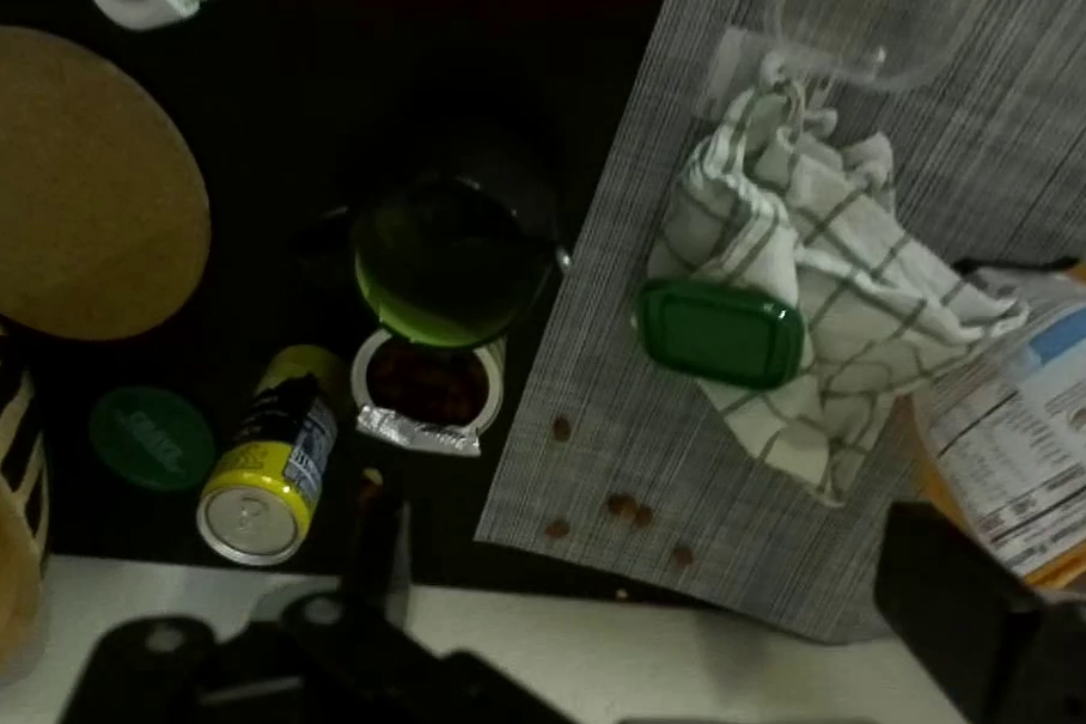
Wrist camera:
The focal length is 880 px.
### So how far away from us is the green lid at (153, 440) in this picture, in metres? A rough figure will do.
0.60

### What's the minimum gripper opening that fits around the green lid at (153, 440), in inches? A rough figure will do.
3

